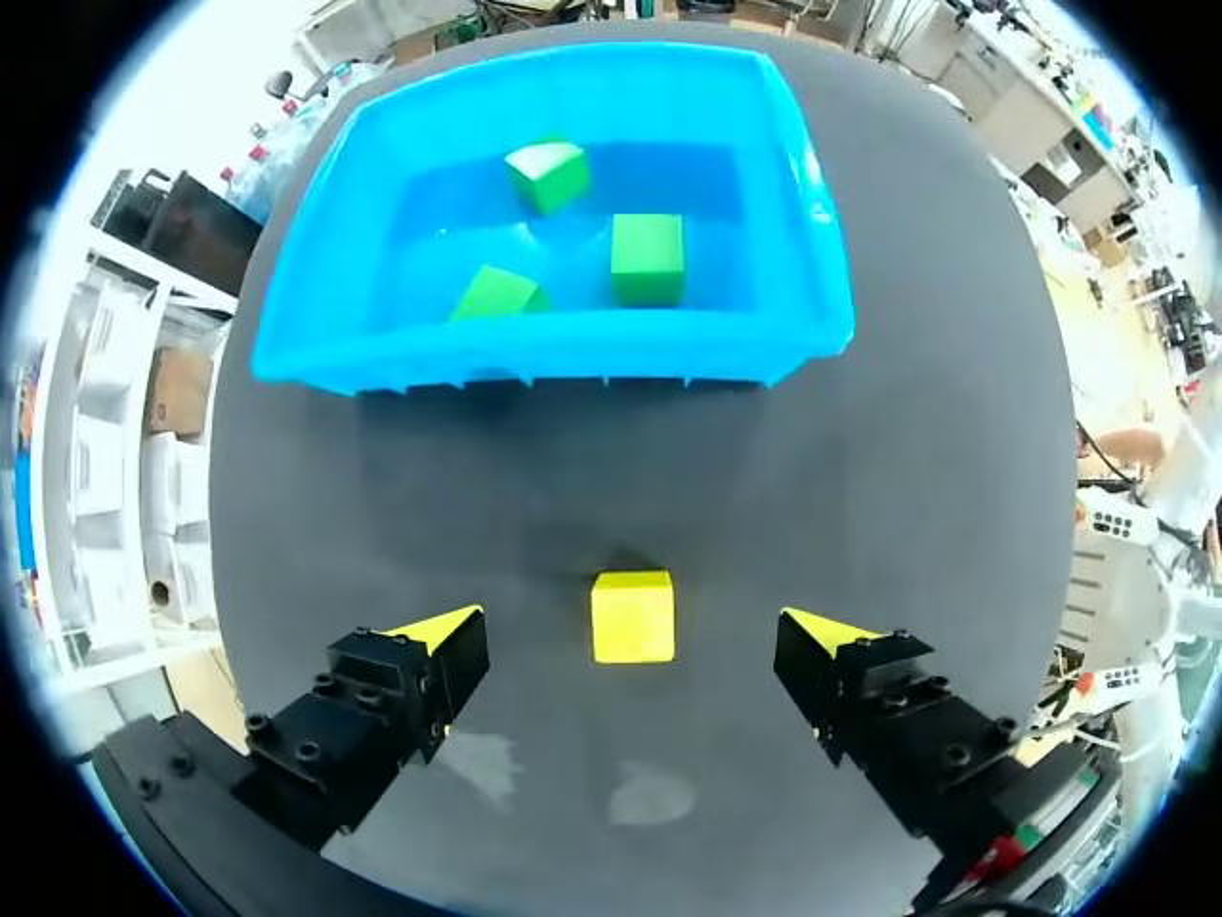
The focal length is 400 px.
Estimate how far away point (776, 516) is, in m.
0.172
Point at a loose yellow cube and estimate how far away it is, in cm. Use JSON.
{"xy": [631, 616], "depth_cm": 14.0}
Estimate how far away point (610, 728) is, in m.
0.169
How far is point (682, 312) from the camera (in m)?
0.104
